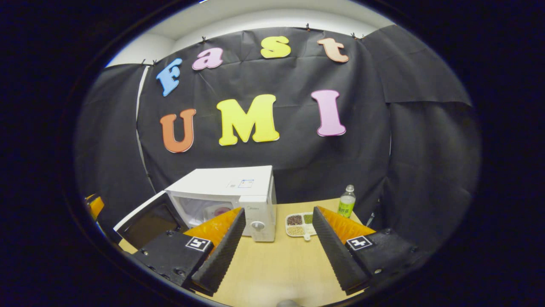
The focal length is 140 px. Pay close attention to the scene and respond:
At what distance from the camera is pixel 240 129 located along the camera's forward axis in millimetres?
759

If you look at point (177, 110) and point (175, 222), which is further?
point (177, 110)

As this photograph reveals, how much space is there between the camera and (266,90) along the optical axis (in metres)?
0.699

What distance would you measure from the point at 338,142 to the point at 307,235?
56.8cm

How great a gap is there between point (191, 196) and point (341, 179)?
79.7 cm

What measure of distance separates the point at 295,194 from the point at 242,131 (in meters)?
0.539

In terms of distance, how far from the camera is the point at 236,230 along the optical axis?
0.346 ft

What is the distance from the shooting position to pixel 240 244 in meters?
0.418

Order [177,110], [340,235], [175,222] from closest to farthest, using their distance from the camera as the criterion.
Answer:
[340,235], [175,222], [177,110]

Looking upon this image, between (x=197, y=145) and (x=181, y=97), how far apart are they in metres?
0.402

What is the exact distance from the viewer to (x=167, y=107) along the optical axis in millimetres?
676

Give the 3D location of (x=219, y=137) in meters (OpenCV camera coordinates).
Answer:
(-0.329, -0.131, 0.765)

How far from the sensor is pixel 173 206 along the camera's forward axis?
15.81 inches

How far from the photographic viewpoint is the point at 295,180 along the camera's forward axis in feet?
2.612

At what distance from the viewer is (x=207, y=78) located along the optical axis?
663mm

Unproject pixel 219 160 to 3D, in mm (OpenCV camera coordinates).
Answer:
(-338, 24, 800)

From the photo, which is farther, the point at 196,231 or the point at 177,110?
the point at 177,110

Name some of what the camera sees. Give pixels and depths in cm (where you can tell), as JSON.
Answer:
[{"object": "table", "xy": [276, 265]}, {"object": "microwave", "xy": [229, 185], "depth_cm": 45.8}, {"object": "green-labelled bottle", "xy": [347, 201], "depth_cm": 42.0}]
